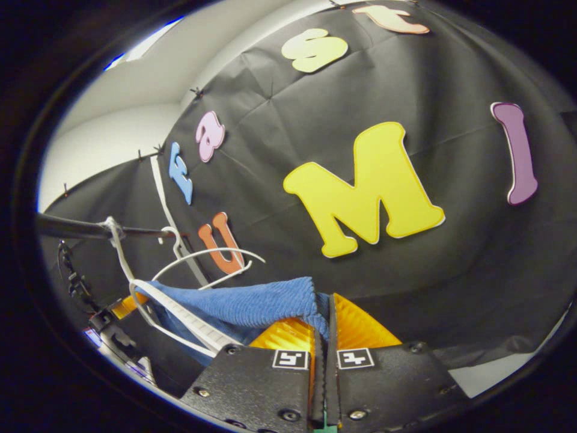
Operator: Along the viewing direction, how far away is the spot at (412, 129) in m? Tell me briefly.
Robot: The spot at (412, 129) has a depth from the camera of 0.322 m.
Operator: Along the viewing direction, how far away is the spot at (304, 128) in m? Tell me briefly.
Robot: The spot at (304, 128) has a depth from the camera of 0.479 m.
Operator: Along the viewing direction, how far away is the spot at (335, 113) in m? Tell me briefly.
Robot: The spot at (335, 113) has a depth from the camera of 0.418 m.
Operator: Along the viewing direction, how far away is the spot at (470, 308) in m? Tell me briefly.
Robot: The spot at (470, 308) has a depth from the camera of 0.333 m.
